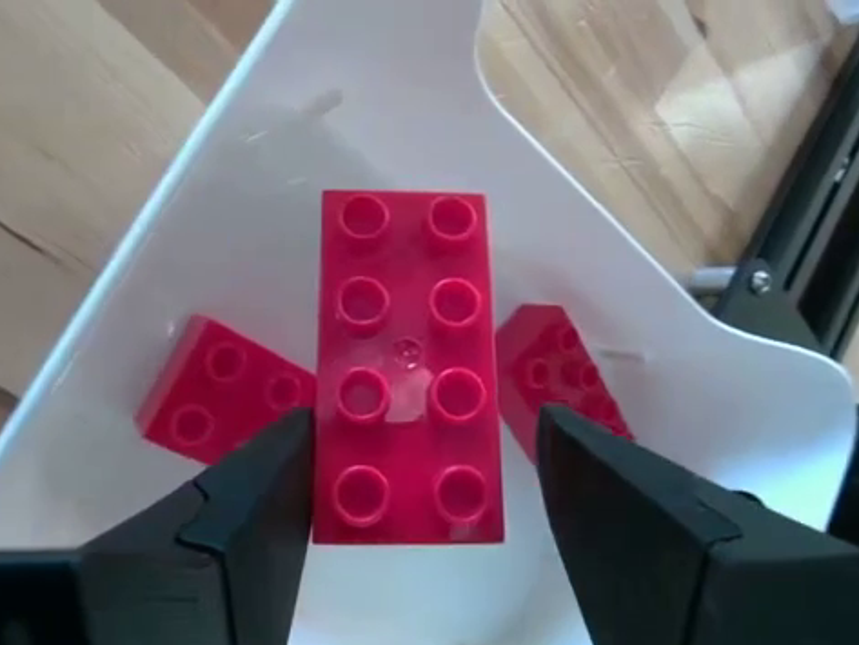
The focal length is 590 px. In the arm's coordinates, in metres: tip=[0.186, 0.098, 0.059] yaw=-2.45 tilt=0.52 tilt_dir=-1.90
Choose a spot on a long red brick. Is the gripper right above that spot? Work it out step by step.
Long red brick: pixel (404, 369)
Spot straight below the gripper: (432, 428)
Gap right in the picture: about -0.007 m
Gap up in the picture: about 0.011 m
Picture right, in the arm's axes = (cos(yaw), sin(yaw)) = (cos(-2.45), sin(-2.45)) = (-0.770, -0.638)
Picture up, in the arm's axes = (-sin(yaw), cos(yaw)) = (0.638, -0.770)
Move = gap right * picture right + gap up * picture up = -0.007 * (-0.770, -0.638) + 0.011 * (0.638, -0.770) = (0.012, -0.004) m
New position = tip + move = (0.186, 0.098) + (0.012, -0.004) = (0.198, 0.094) m
Length of the move = sqrt(0.012^2 + (-0.004)^2) = 0.013 m
Lined up (within 0.02 m)? 0.013 < 0.02, so yes
